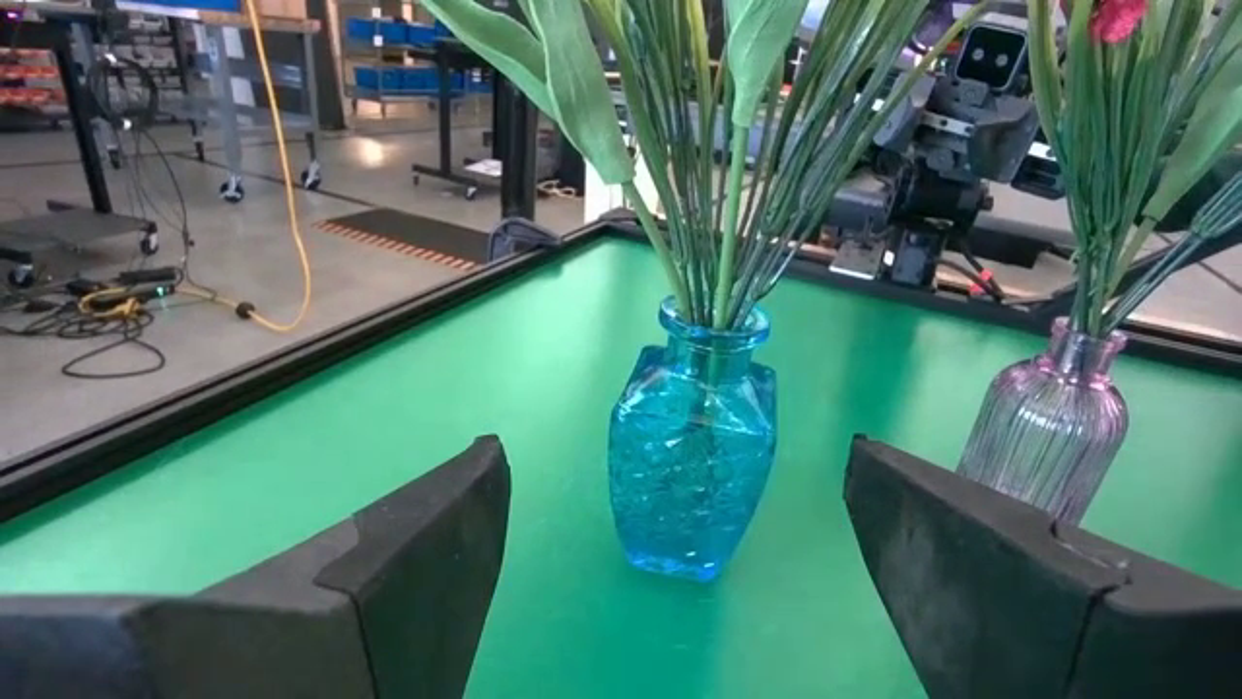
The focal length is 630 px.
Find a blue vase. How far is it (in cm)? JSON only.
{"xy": [691, 430], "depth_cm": 25.3}
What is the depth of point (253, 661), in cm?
4.4
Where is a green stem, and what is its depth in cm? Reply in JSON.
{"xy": [740, 129], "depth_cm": 20.6}
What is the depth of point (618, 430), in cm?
26.2
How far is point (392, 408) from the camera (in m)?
0.40
